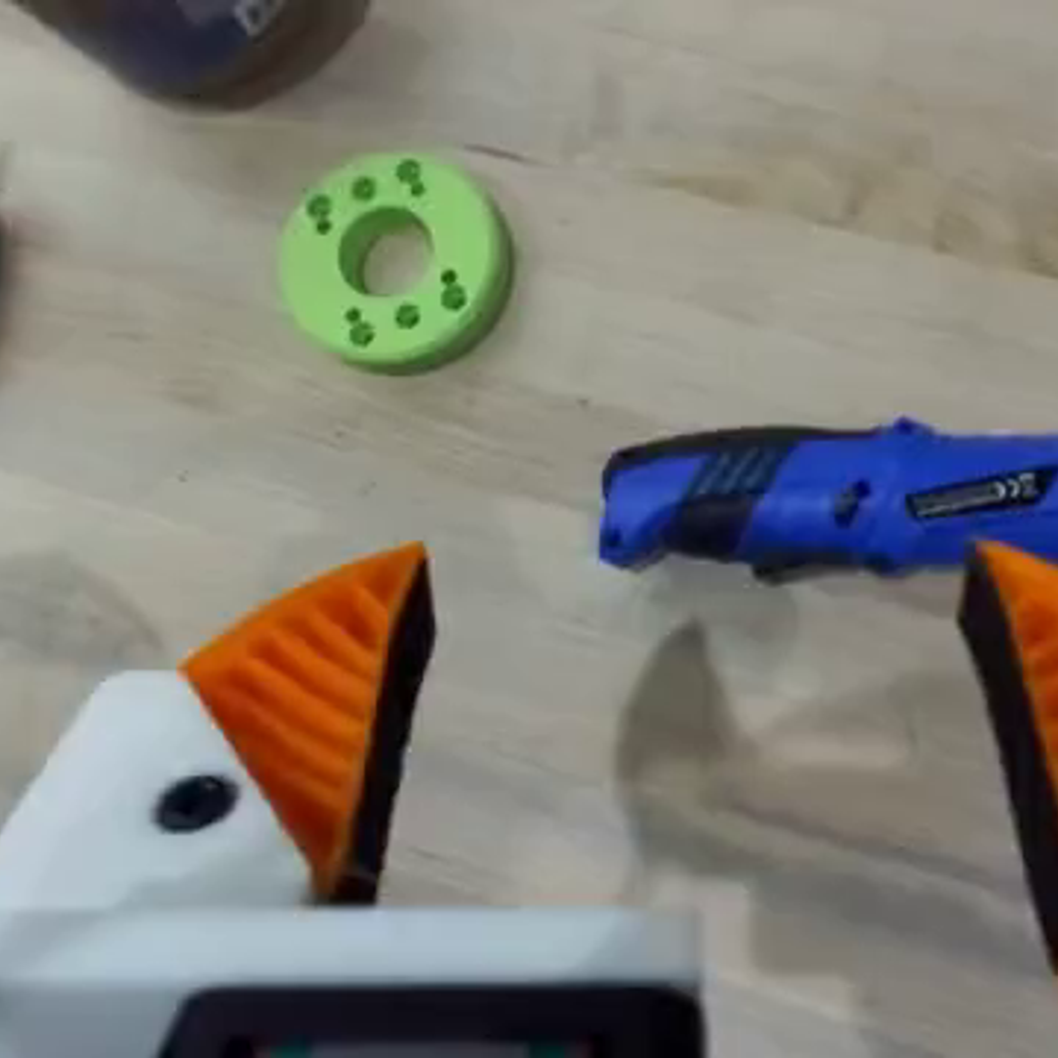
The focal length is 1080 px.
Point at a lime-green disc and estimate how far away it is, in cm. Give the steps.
Pixel: (407, 333)
Opposite edges: (280, 263), (509, 263)
Span in pixels = 509 - 280 = 229 px
Physical span ≈ 9.1 cm
Distance from the camera = focal length · physical span / span in pixels = 1080 · 9.1 / 229 = 42.9 cm
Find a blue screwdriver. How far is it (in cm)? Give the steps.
Pixel: (792, 501)
Opposite edges: (927, 426), (933, 564)
Span in pixels = √((933 - 927)² + (564 - 426)²) = 138 px
Physical span ≈ 4.7 cm
Distance from the camera = focal length · physical span / span in pixels = 1080 · 4.7 / 138 = 36.8 cm
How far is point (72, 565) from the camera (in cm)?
43.3
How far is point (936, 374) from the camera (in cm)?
40.9
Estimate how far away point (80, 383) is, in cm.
44.5
